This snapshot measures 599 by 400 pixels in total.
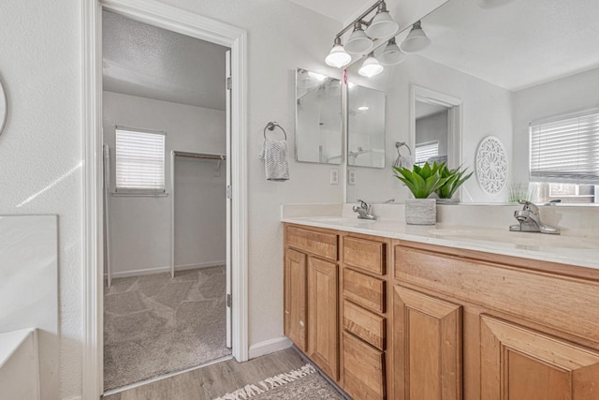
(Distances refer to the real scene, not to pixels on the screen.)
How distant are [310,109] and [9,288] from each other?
1.93 m

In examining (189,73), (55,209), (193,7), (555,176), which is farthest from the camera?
(189,73)

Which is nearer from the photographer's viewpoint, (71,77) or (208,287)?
(71,77)

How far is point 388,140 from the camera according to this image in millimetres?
1872

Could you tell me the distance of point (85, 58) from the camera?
4.47 ft

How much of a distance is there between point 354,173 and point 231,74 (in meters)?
1.13

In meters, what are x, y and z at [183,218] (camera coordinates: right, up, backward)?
(-1.72, -0.28, -4.06)

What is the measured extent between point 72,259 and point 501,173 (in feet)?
6.97

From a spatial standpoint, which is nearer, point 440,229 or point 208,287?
point 440,229

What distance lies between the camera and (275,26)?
189 centimetres

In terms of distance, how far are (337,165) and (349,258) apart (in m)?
1.02

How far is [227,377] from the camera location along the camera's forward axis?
1597 mm

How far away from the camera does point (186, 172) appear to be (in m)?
4.07

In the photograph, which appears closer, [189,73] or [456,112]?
[456,112]

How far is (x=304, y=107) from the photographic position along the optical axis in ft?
6.57

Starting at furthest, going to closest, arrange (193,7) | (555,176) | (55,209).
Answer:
1. (193,7)
2. (55,209)
3. (555,176)

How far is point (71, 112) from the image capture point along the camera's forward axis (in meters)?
1.36

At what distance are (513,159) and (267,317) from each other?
1.66m

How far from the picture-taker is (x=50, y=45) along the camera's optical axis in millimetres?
1312

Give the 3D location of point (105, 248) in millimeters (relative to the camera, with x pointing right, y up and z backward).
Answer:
(-2397, -601, -3359)

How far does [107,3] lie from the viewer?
1.42 meters

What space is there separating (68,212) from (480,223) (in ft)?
6.67

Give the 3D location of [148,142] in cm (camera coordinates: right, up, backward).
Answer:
(-208, 79, -375)
